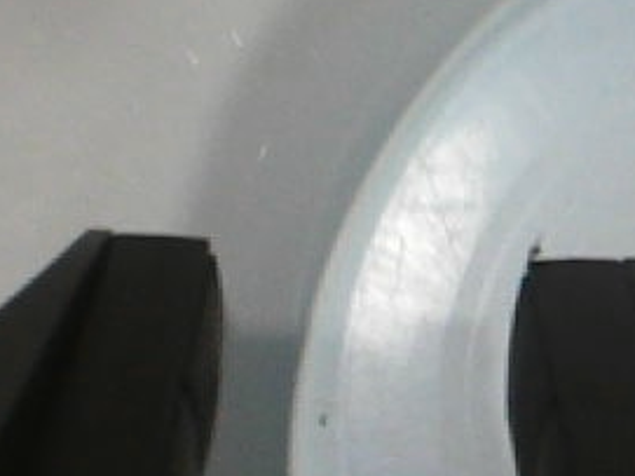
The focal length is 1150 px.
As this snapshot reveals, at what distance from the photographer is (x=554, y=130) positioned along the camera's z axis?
0.706 ft

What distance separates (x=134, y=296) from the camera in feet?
0.349

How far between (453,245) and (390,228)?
1.4 centimetres

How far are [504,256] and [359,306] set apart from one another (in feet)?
0.098

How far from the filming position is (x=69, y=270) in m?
0.106

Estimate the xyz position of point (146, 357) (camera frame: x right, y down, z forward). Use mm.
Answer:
(-14, 10, 98)

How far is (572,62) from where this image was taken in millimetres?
212

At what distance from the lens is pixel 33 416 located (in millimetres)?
89

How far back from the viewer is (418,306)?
0.216 m

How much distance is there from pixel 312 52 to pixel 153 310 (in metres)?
0.100

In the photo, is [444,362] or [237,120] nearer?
[237,120]

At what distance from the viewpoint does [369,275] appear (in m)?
0.210

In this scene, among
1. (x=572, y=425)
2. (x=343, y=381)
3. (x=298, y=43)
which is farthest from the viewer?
(x=343, y=381)

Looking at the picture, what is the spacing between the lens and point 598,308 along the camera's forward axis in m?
0.105

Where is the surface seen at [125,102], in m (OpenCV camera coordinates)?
(-0.031, -0.022, 0.188)

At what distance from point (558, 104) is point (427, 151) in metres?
0.028

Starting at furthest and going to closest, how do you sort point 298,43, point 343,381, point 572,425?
point 343,381, point 298,43, point 572,425

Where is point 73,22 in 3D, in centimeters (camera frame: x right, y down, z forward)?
(-3.8, -3.4, 18.1)

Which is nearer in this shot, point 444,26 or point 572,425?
point 572,425

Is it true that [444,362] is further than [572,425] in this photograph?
Yes

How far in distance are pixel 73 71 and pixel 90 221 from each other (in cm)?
2.5

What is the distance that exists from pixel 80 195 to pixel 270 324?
0.042 m

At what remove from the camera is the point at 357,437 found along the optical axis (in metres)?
0.219
